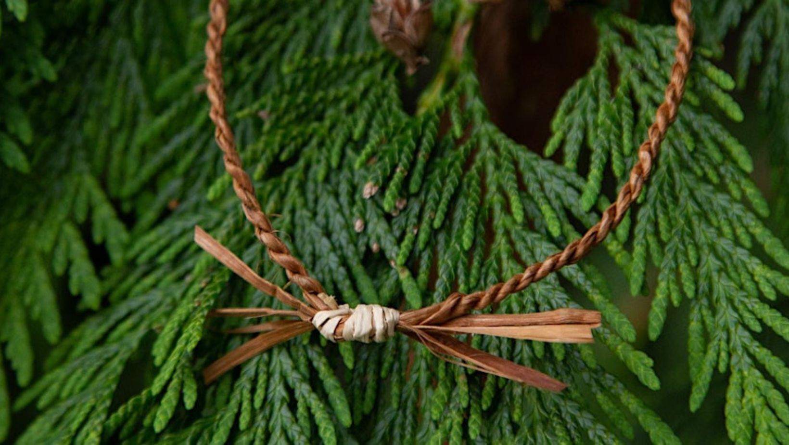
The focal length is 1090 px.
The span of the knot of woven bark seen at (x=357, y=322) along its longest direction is 1.3 centimeters.
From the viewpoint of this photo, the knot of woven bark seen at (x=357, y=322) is 16.7 centimeters away.
